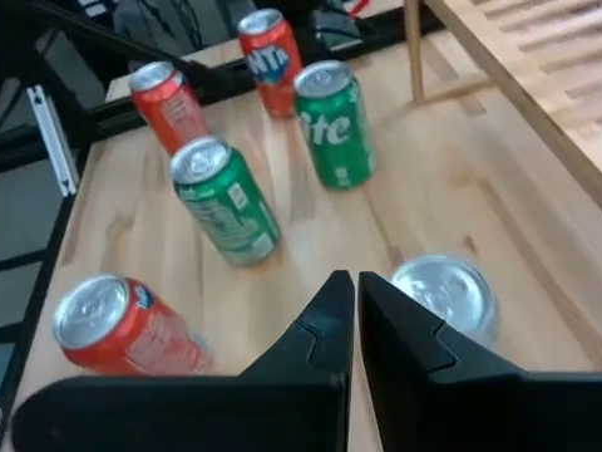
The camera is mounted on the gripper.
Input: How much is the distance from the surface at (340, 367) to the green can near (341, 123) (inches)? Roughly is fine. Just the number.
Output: 13
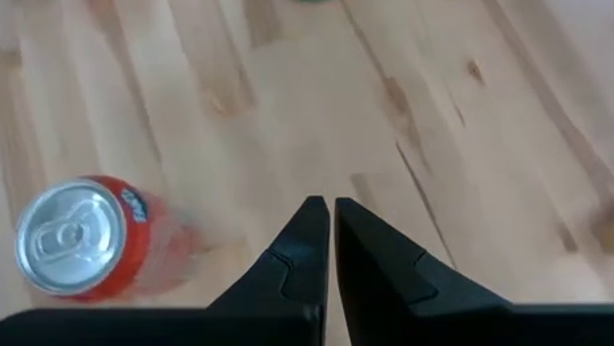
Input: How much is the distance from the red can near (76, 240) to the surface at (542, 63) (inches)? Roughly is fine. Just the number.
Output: 14
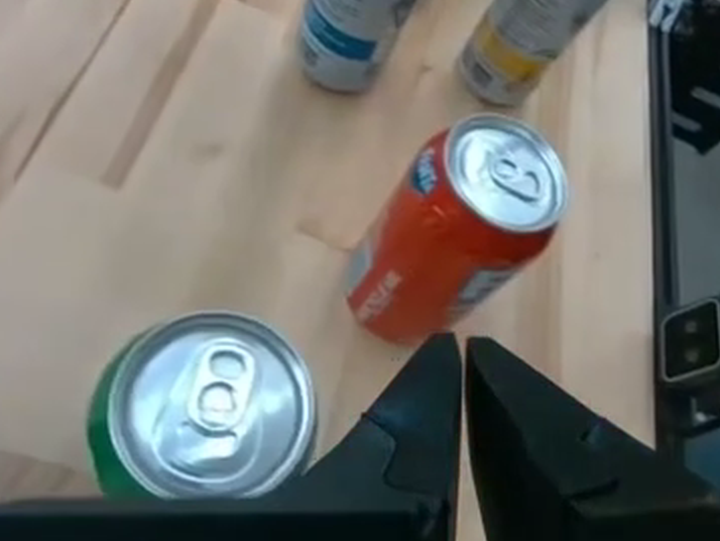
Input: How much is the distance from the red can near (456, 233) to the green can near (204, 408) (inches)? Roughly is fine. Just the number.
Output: 5
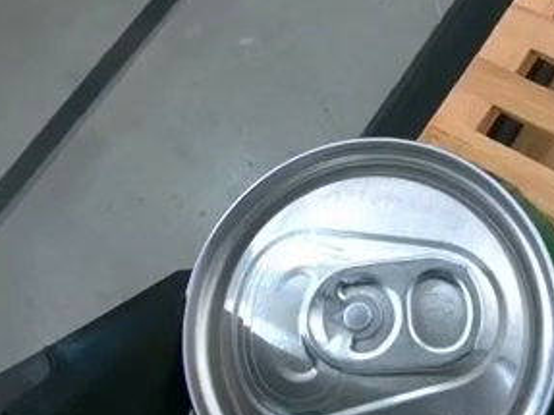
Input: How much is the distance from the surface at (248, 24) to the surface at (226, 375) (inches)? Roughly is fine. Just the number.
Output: 59
